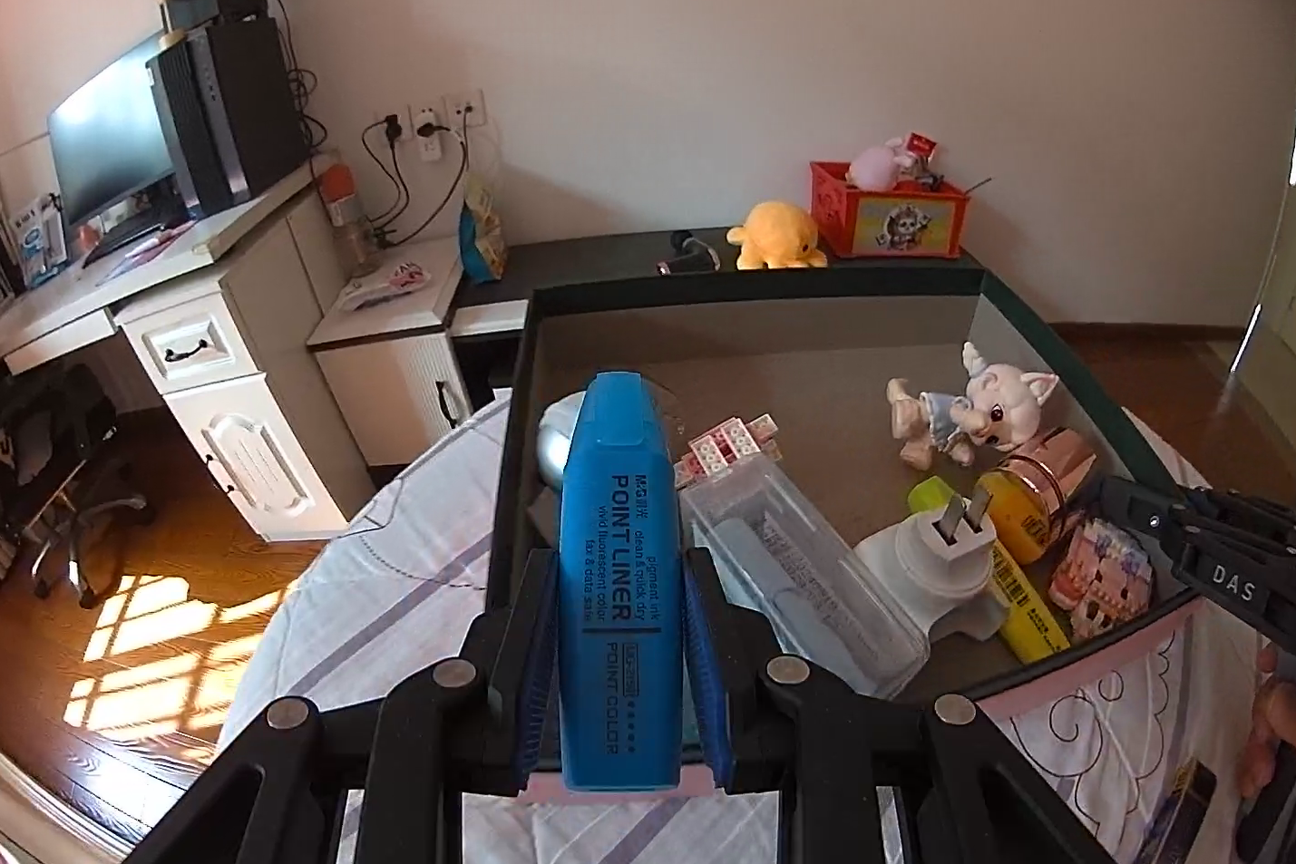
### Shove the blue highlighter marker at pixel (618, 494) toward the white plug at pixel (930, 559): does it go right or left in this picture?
right

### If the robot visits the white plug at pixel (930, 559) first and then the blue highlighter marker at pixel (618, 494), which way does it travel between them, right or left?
left

